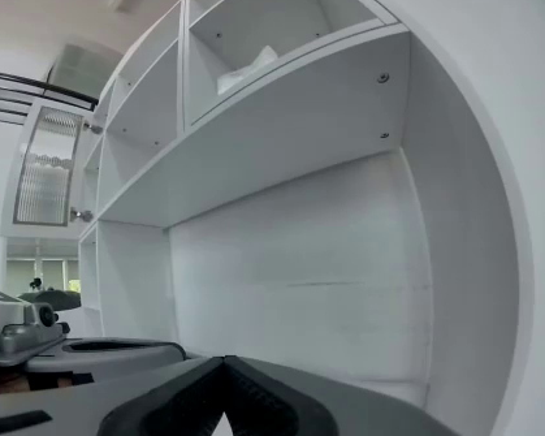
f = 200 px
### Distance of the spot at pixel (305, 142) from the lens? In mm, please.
319

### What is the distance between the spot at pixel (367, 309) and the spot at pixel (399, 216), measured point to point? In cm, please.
17.6

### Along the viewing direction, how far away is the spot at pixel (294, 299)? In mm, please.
396

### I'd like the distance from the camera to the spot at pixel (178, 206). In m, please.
0.471

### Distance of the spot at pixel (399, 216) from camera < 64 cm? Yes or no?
Yes.

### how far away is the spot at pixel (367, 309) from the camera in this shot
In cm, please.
33.4

